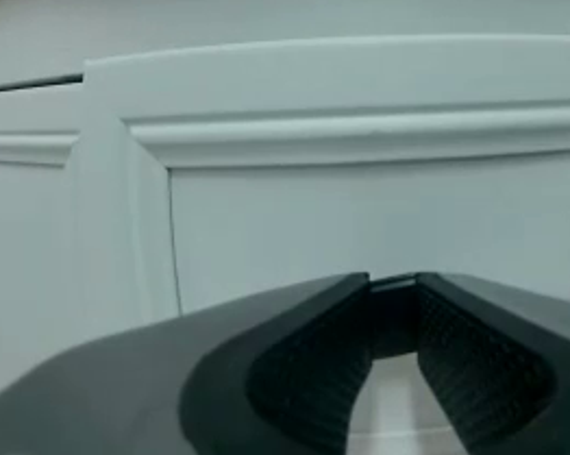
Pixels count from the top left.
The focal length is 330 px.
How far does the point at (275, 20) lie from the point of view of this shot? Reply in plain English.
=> Depth: 153 millimetres.
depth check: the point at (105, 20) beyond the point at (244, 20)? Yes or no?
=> Yes.
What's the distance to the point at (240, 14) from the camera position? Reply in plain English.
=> I'd estimate 156 millimetres.
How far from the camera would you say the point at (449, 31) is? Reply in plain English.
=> The depth is 134 millimetres.
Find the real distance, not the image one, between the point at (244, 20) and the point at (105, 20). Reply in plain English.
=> ~100 millimetres
